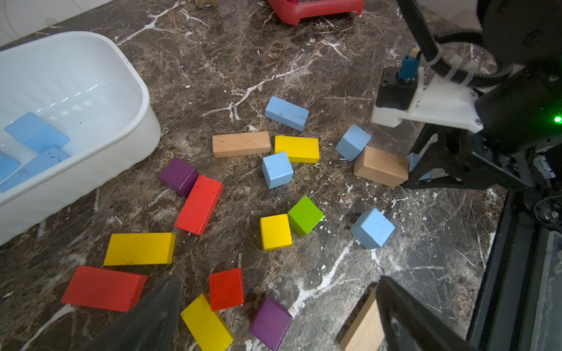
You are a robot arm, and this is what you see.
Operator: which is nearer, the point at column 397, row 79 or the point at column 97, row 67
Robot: the point at column 397, row 79
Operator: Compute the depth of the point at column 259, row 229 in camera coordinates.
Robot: 234 mm
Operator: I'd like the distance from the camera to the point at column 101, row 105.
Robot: 271 mm
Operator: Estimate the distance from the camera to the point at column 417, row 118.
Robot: 192 mm
